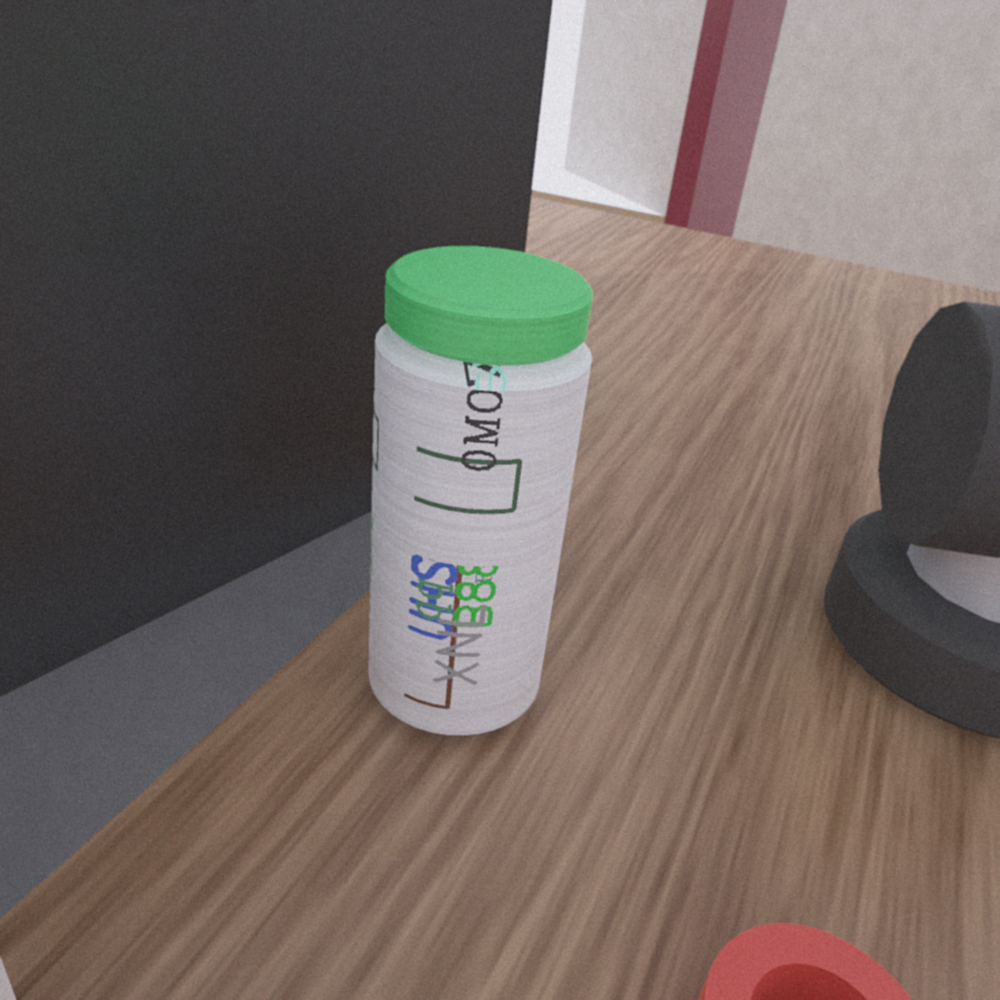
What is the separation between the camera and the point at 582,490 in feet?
1.407

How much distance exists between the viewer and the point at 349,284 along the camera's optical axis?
0.328 meters

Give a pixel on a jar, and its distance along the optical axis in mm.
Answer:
(471, 479), 227 mm

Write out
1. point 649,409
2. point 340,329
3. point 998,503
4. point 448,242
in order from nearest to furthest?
point 998,503
point 340,329
point 448,242
point 649,409

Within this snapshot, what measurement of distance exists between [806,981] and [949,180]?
349.0 cm

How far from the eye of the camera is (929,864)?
0.851 ft

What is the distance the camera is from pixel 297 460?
0.343 meters

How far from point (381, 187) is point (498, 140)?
69mm

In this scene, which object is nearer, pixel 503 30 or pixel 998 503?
pixel 998 503

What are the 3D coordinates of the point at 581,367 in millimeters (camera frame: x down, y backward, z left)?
(-35, -229, -22)

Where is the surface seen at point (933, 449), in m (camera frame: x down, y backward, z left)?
(-0.018, -0.299, -0.151)

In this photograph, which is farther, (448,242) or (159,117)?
(448,242)

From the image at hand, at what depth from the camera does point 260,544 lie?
346mm

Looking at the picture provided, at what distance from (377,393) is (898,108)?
364.5 cm

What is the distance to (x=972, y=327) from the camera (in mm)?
283

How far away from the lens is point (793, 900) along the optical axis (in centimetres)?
24.5

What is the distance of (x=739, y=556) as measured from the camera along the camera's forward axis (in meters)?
0.392

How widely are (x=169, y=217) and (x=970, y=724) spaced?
0.316 meters
